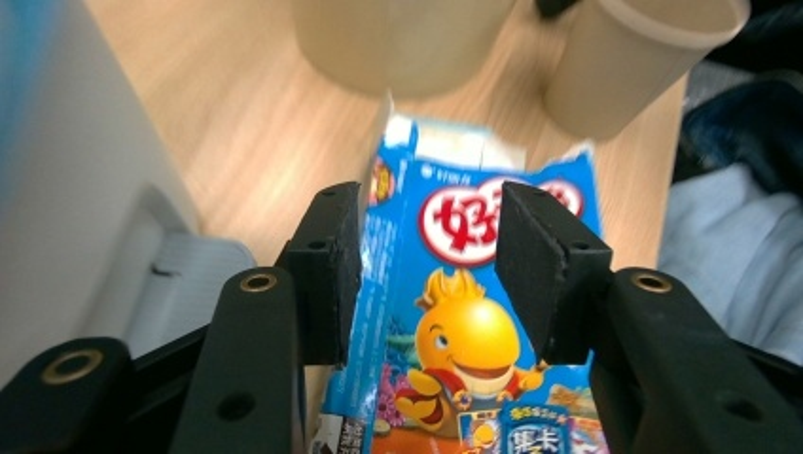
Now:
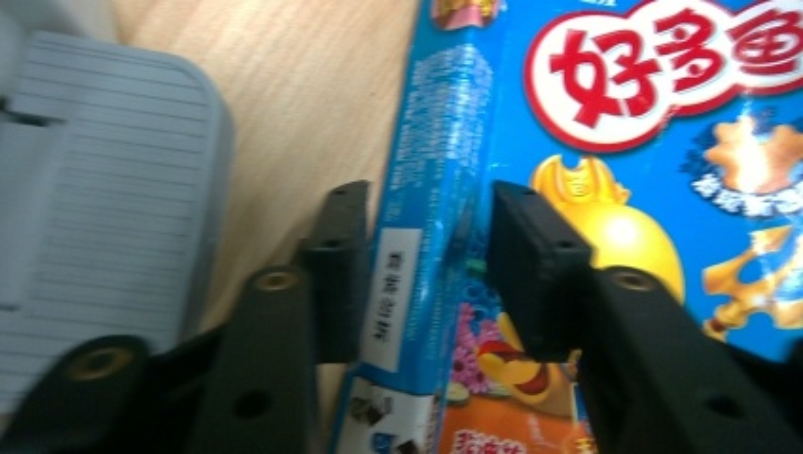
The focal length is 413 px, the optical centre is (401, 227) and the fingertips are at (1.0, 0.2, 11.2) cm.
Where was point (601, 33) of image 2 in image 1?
[463, 197]
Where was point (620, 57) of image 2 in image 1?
[475, 211]
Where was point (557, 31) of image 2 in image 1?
[437, 196]
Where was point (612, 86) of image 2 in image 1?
[471, 227]
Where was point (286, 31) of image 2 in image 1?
[288, 218]
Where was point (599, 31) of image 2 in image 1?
[462, 196]
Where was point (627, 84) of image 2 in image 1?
[479, 226]
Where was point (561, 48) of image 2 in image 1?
[440, 206]
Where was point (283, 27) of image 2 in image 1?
[286, 216]
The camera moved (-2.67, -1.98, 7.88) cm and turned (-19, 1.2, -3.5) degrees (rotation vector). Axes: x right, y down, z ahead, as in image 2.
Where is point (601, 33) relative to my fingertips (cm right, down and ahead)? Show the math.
In image 1: (463, 197)
Lens distortion: small
Corrected for the turn = (463, 197) rotated by (19, -1.2, 3.5) degrees = (465, 55)
Shift in x = 465 − 601 = -136 px
Pixels from centre = 465 − 401 = 64 px
Depth = (focal length × move right − pixels from centre × move ahead) / shift = (413 × (-2.67) − 64 × 7.88) / (-136) = (-1102.71 − 504.32) / (-136) = -1607.03 / (-136) = 11.8 cm
Right of the camera = (x − centre x) × depth / focal length = (601 − 401) × 11.8 / 413 = 5.7 cm
Down from the camera = (y − centre y) × depth / focal length = (33 − 227) × 11.8 / 413 = -5.5 cm
Offset = (right, down, depth) − fingertips = (5.7, -5.5, 11.8) − (1.0, 0.2, 11.2) = (4.7, -5.7, 0.6) cm
Between the fingers? no
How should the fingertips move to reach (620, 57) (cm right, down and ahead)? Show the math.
In image 1: (475, 211)
Lens distortion: small
Corrected for the turn = (475, 211) rotated by (19, -1.2, 3.5) degrees = (476, 72)
Shift in x = 476 − 620 = -144 px
Pixels from centre = 476 − 401 = 75 px
Depth = (focal length × move right − pixels from centre × move ahead) / shift = (413 × (-2.67) − 75 × 7.88) / (-144) = (-1102.71 − 591) / (-144) = -1693.71 / (-144) = 11.8 cm
Right of the camera = (x − centre x) × depth / focal length = (620 − 401) × 11.8 / 413 = 6.3 cm
Down from the camera = (y − centre y) × depth / focal length = (57 − 227) × 11.8 / 413 = -4.9 cm
Offset = (right, down, depth) − fingertips = (6.3, -4.9, 11.8) − (1.0, 0.2, 11.2) = (5.3, -5.1, 0.6) cm
Between the fingers? no
